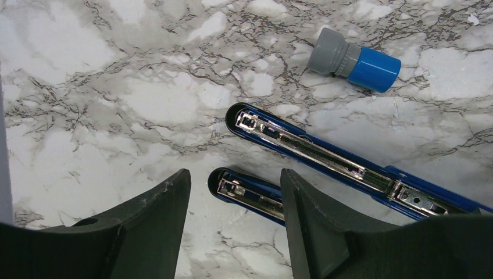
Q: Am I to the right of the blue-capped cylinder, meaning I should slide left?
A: No
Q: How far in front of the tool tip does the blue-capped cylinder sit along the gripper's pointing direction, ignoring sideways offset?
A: 7.8 cm
